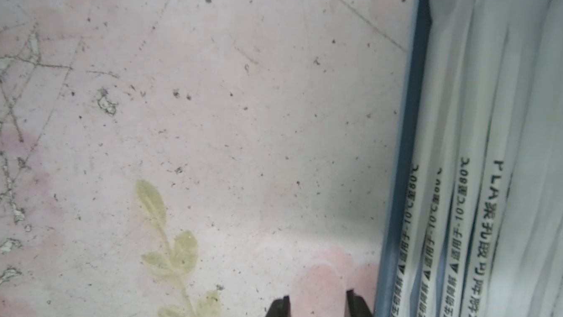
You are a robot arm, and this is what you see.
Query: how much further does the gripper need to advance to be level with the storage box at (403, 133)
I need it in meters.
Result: 0.044 m ahead.
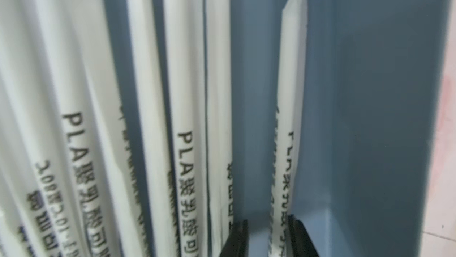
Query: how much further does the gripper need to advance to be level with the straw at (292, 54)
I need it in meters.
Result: 0.020 m ahead.
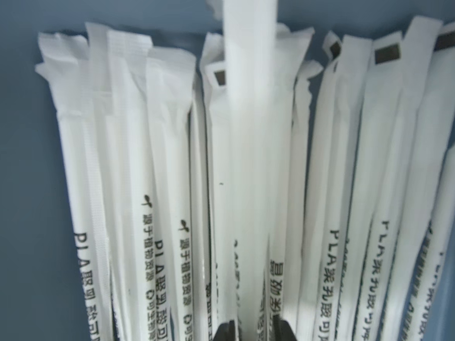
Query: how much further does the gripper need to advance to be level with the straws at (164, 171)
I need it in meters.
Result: 0.030 m ahead.
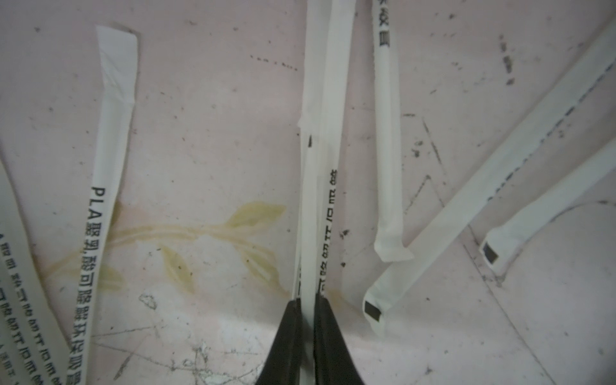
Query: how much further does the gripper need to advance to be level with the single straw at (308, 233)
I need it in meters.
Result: 0.016 m ahead.
